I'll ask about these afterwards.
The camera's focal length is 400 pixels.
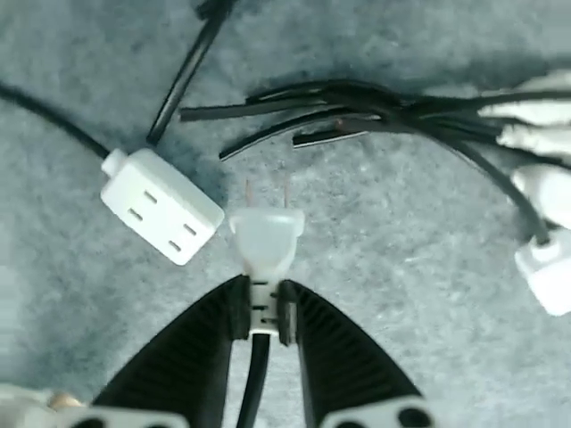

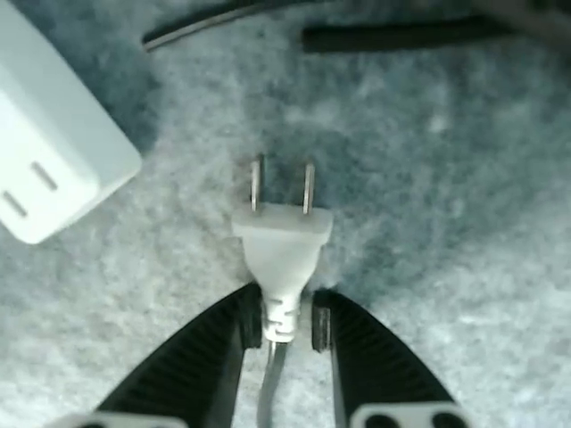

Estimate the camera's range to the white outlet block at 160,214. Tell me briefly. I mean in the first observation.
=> Estimated at 179 mm.
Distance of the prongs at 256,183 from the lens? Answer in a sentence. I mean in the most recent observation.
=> It's about 99 mm away.
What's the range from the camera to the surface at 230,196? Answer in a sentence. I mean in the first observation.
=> It's about 195 mm away.
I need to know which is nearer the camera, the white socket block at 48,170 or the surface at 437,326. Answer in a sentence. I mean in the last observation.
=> That's the white socket block at 48,170.
